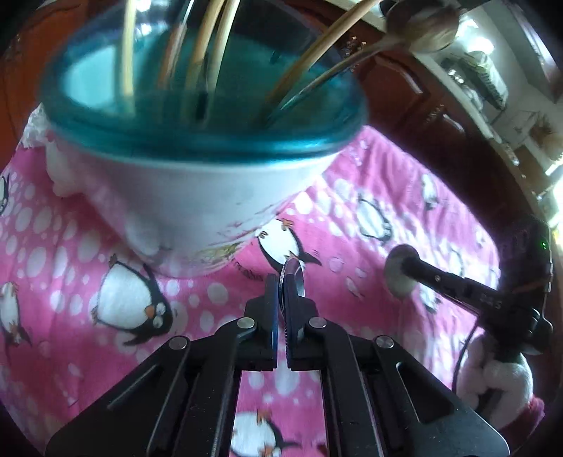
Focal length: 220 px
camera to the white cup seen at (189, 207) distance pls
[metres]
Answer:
0.045 m
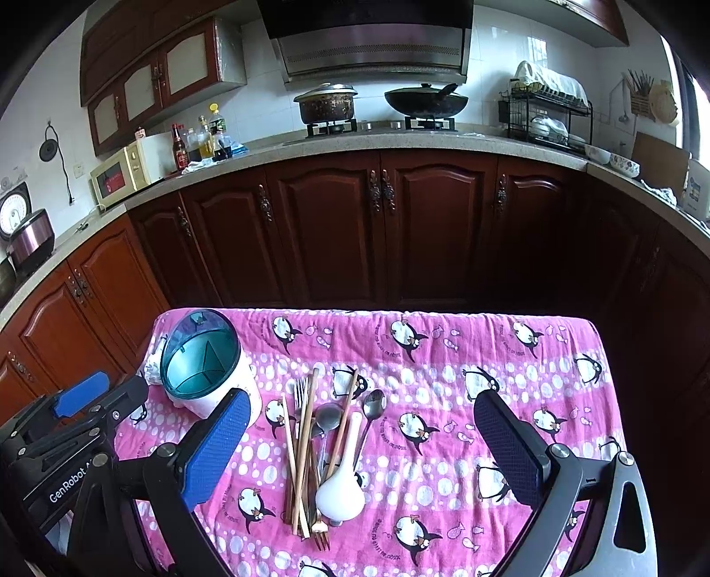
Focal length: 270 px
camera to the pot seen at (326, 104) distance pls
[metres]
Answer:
0.789 m
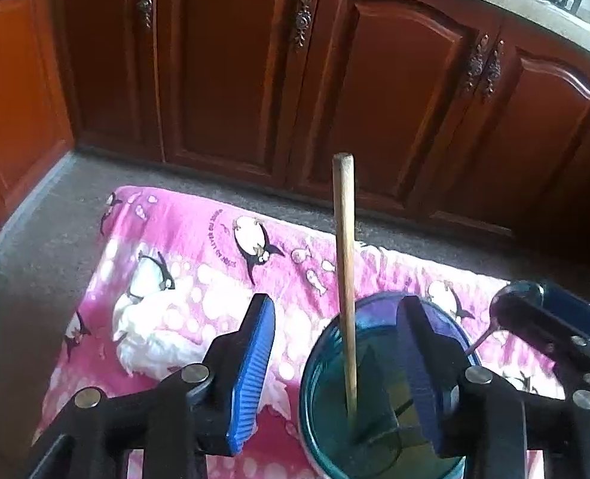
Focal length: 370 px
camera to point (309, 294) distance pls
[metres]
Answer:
0.336 m
